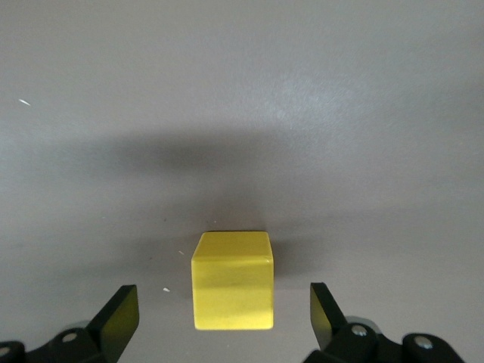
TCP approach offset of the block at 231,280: 1.5 cm
